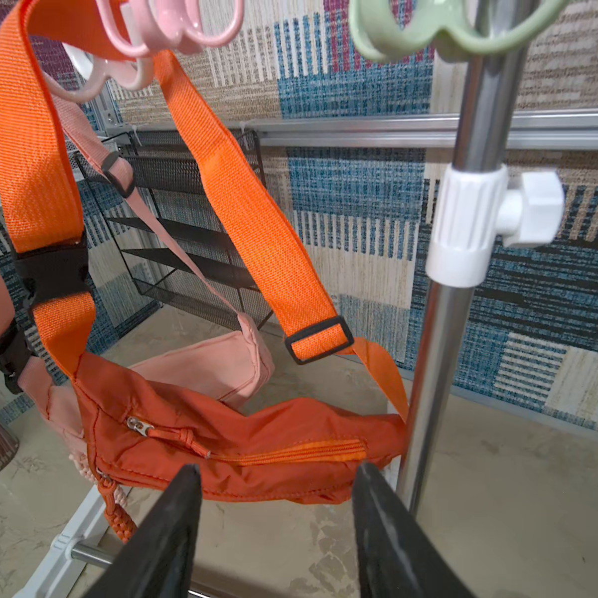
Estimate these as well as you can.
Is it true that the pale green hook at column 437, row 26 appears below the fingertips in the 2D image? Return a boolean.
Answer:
false
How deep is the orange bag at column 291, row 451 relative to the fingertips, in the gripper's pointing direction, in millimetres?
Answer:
139
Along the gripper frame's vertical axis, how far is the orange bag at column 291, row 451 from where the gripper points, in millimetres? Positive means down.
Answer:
151
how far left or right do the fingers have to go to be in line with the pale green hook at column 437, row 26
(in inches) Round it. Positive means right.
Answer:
2
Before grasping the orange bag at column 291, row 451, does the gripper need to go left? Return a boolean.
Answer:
false
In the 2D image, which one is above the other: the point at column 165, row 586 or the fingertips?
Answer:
the fingertips
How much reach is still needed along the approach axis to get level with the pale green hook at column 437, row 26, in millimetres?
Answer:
78
